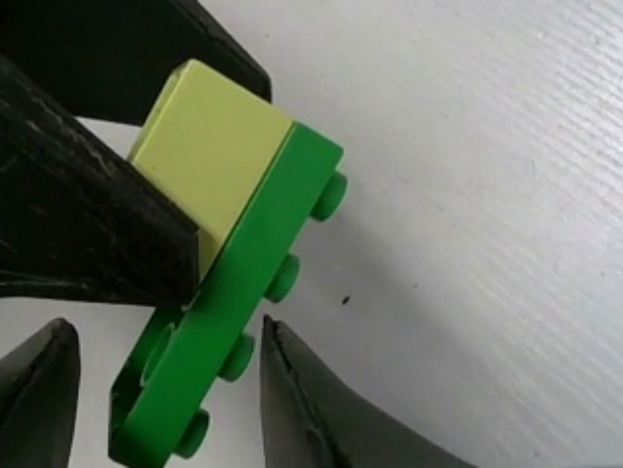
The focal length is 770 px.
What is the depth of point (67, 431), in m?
0.134
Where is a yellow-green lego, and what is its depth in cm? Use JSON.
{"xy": [211, 138], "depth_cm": 12.1}
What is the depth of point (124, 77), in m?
0.153
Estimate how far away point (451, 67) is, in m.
0.264
